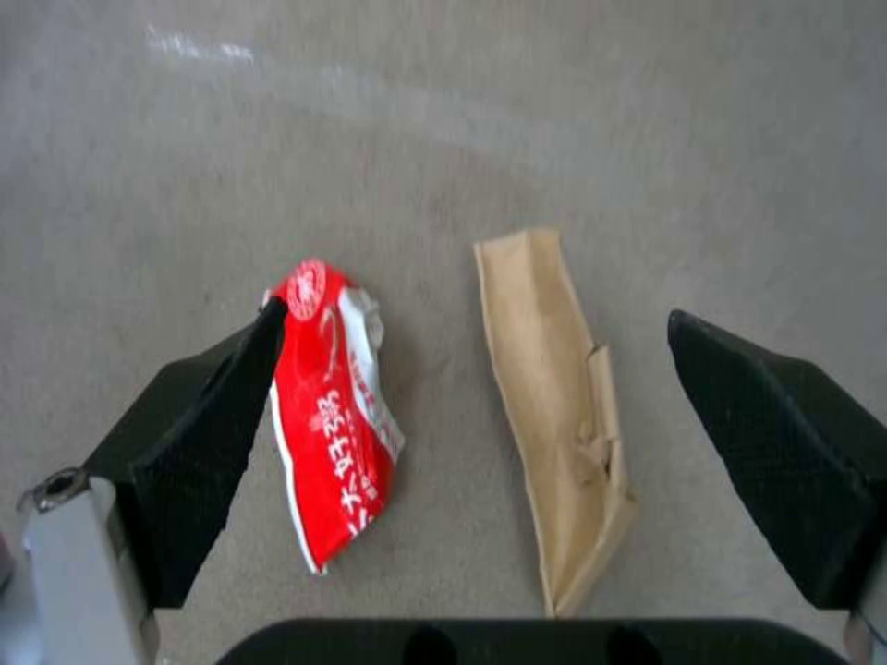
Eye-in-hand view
width of the tan paper bag in scene = 7 cm
